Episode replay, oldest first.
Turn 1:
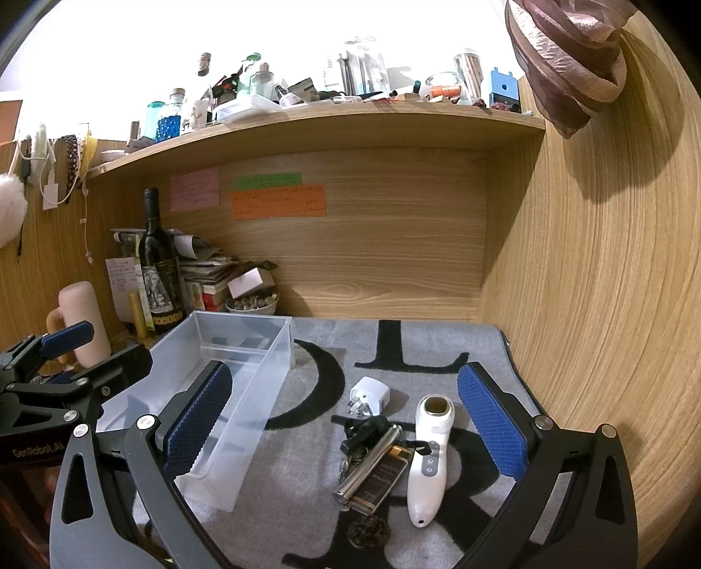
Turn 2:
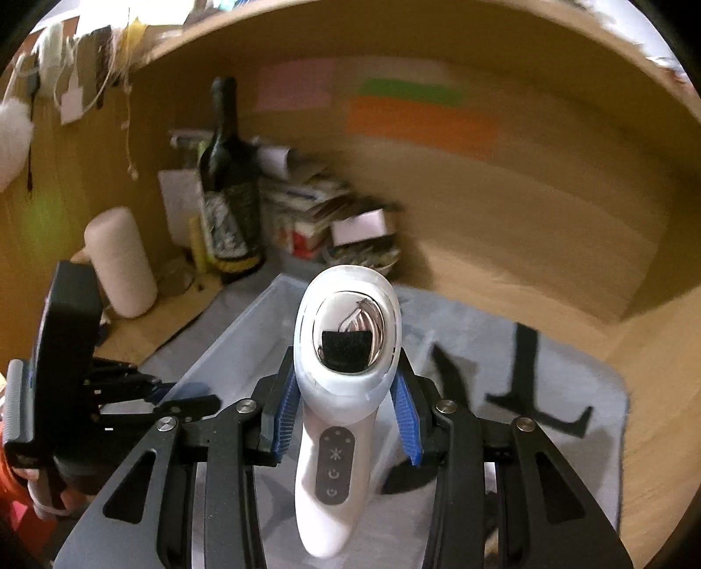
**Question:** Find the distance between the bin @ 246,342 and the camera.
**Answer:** 23.8 cm

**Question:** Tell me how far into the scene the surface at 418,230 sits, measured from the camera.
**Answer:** 39.0 cm

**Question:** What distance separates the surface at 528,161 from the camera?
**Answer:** 25.6 cm

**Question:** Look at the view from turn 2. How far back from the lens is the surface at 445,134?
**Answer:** 29.3 cm

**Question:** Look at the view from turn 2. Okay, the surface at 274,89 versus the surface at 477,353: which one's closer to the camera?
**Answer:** the surface at 477,353

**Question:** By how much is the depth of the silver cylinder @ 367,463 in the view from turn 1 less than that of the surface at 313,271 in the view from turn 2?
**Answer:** 15.0 cm

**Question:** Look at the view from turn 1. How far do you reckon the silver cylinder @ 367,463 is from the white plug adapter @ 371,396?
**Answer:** 8.1 cm

